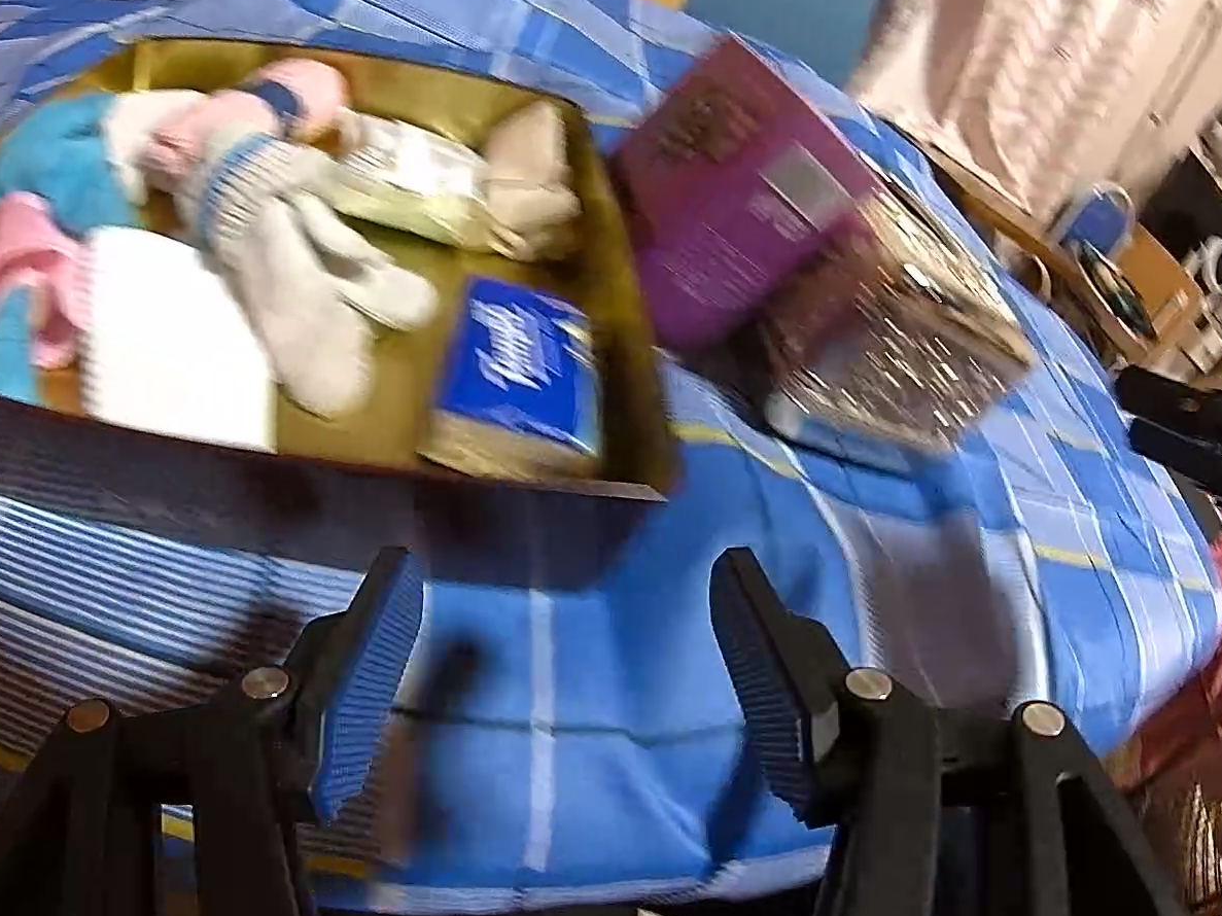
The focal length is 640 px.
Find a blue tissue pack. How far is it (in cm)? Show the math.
Location: (518, 379)
Edge pixels: (444, 365), (598, 410)
Span in pixels = √((598 − 444)² + (410 − 365)²) = 160 px
True span ≈ 5.0 cm
Distance = focal length × true span / span in pixels = 640 × 5.0 / 160 = 20.0 cm
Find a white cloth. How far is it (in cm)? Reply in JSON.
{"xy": [175, 360], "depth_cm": 17.5}
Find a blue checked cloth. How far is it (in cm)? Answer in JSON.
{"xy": [598, 765], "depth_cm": 15.5}
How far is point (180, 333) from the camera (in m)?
0.182
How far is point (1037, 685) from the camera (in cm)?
22.6
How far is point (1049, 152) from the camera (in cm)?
124.6
